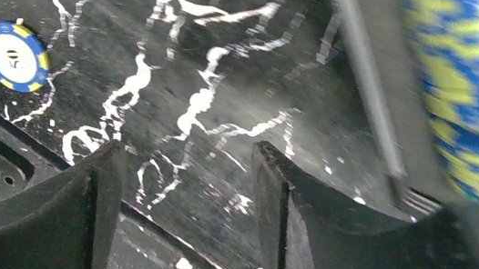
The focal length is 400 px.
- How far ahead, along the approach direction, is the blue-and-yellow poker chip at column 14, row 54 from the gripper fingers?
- The blue-and-yellow poker chip at column 14, row 54 is 7.5 centimeters ahead.
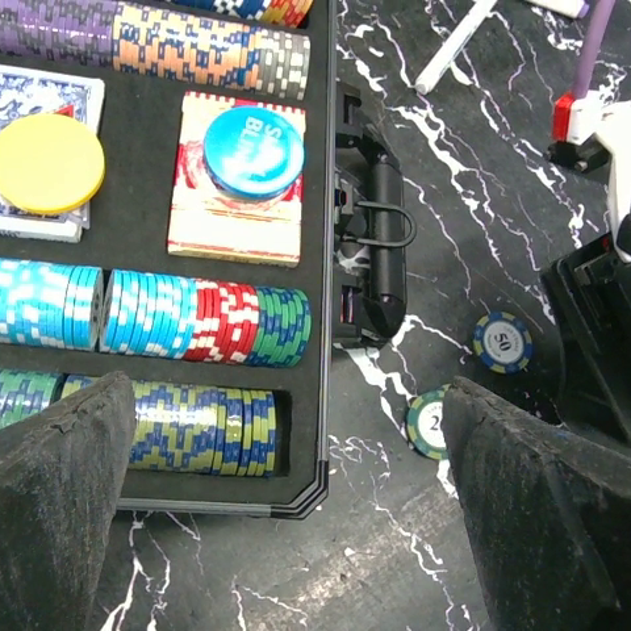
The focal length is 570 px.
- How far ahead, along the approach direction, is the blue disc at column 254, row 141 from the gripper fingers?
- The blue disc at column 254, row 141 is 16.5 centimeters ahead.
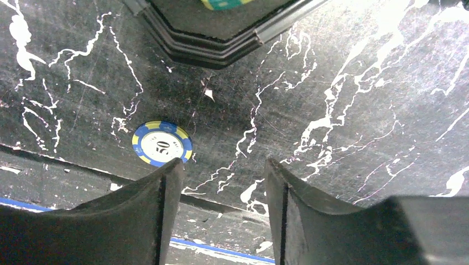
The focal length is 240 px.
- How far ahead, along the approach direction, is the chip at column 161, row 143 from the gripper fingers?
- The chip at column 161, row 143 is 1.6 centimeters ahead.
